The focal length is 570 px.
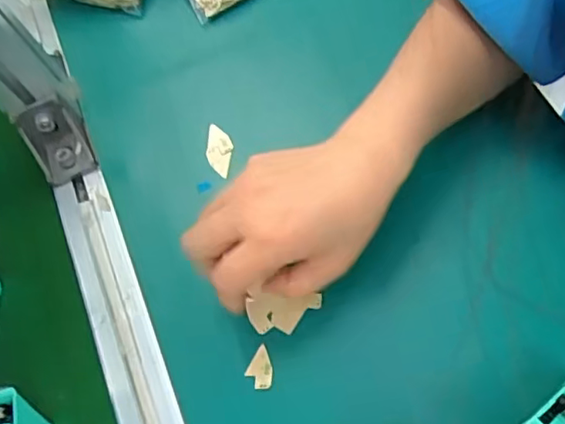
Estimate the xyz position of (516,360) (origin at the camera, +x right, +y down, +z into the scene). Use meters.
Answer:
(0.137, 0.087, 0.318)

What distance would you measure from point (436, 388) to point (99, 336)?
0.702 feet

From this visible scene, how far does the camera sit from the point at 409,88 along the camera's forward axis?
33.1cm

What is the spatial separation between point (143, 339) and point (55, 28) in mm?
280

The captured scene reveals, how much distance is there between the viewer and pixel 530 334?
1.063 ft

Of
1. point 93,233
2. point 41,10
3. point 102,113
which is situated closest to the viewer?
point 93,233

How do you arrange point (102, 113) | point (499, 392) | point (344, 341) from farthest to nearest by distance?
point (102, 113) > point (344, 341) > point (499, 392)

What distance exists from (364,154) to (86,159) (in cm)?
22.4

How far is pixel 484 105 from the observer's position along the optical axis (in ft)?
1.22

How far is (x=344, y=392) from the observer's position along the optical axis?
0.33 meters

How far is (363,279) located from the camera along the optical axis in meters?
0.36

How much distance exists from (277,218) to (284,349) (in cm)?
9.3

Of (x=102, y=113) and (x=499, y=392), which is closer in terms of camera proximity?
(x=499, y=392)

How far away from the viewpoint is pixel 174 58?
1.576ft

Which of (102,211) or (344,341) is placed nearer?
(344,341)

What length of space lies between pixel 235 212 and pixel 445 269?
141 mm

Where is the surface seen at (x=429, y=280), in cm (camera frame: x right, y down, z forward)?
(9.3, 4.4, 35.4)

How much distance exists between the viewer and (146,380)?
356mm

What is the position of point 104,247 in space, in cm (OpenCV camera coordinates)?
(-11.9, 2.5, 40.0)

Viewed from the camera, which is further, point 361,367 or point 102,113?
point 102,113

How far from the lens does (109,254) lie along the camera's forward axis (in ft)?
1.30

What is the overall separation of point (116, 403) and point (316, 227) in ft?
0.56

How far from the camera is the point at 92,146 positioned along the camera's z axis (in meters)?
0.44
